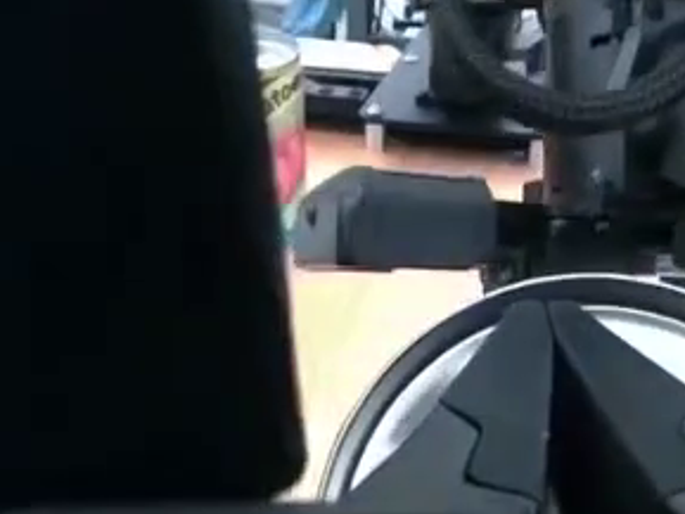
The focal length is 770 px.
Of the spot at pixel (662,230) and the spot at pixel (626,354), the more remote from the camera is the spot at pixel (662,230).
Seen from the camera, the spot at pixel (581,195) lies at a depth of 0.180 metres.
Measured from the camera, the spot at pixel (589,247) is 0.171 metres away.
